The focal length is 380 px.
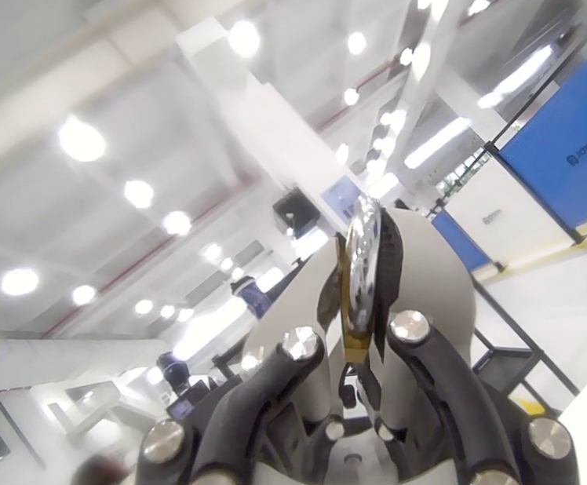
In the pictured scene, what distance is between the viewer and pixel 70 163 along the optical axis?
3651 millimetres

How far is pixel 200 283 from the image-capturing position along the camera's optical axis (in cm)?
676.0

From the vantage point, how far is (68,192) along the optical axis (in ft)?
12.819

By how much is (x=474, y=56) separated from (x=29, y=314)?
690.4 cm

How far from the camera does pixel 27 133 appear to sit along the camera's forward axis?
2.804 meters

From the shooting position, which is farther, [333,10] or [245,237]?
[245,237]

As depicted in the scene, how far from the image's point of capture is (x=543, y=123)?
2415 mm

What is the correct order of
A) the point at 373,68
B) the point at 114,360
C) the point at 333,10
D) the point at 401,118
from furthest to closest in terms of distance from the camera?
1. the point at 114,360
2. the point at 401,118
3. the point at 373,68
4. the point at 333,10

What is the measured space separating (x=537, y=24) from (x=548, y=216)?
13.649 feet

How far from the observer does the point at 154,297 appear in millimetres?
6354

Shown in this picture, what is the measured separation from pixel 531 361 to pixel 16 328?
18.800ft

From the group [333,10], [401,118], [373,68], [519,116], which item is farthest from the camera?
[401,118]

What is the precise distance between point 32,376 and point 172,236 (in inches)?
95.34

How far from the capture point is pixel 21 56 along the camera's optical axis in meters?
2.885

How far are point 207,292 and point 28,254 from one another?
290.4 cm

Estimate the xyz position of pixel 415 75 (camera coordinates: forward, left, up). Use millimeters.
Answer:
(4984, -1644, 2304)

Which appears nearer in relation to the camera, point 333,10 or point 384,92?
point 333,10

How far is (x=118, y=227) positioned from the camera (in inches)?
185.23

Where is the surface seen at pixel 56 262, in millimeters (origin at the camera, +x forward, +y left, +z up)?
(4585, 2565, -218)

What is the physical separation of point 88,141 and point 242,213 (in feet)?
8.282

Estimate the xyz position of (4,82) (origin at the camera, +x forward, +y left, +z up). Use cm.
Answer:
(286.8, 197.0, 109.7)

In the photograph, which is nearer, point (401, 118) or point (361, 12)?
point (361, 12)

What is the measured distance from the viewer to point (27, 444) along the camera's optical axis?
546.2 cm
